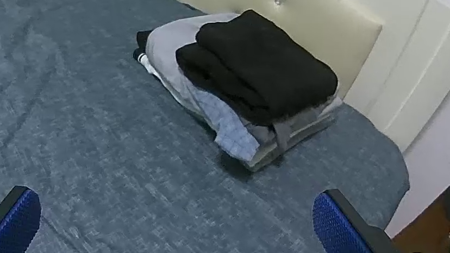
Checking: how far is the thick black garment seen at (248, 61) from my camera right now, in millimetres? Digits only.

510

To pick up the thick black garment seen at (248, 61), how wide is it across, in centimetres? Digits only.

22.0

